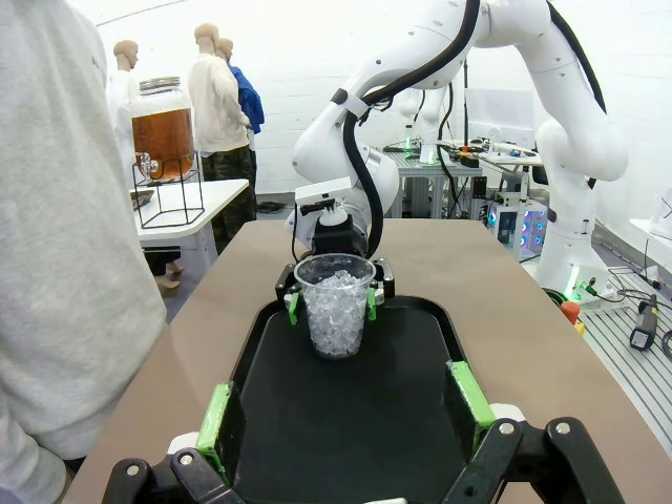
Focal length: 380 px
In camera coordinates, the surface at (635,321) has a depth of 66 centimetres.
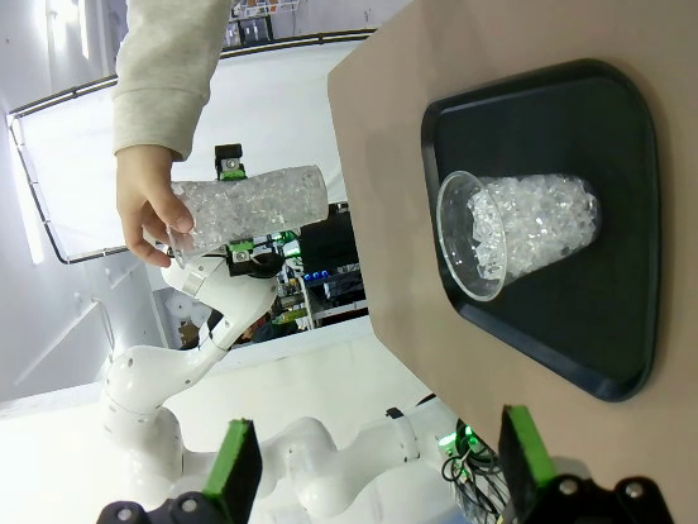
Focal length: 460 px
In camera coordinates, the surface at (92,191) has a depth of 223 centimetres.
